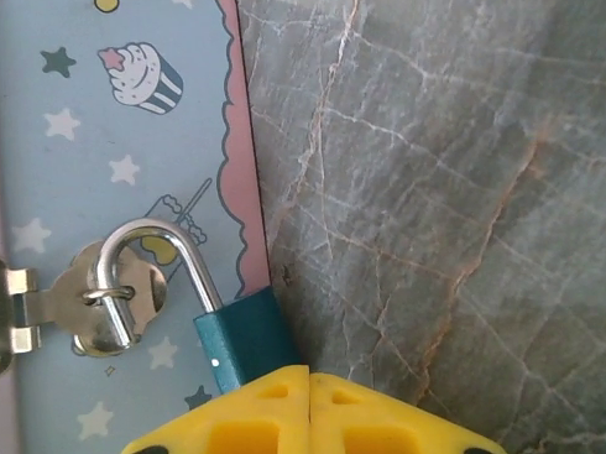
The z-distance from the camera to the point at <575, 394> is 6.8 centimetres.
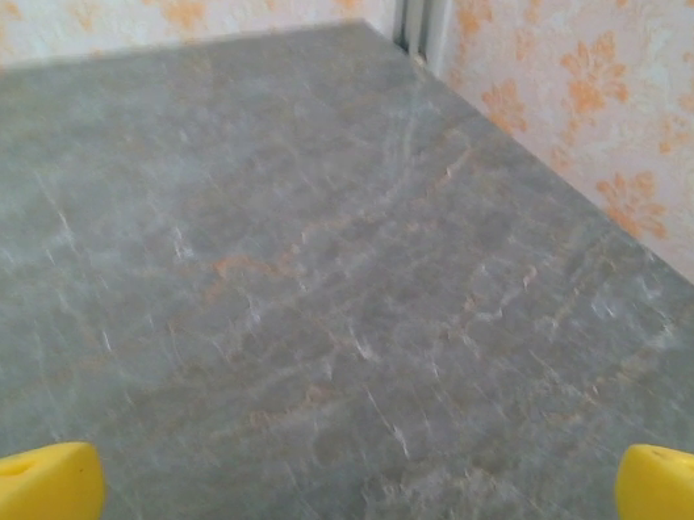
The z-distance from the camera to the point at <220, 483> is 17.2 centimetres.
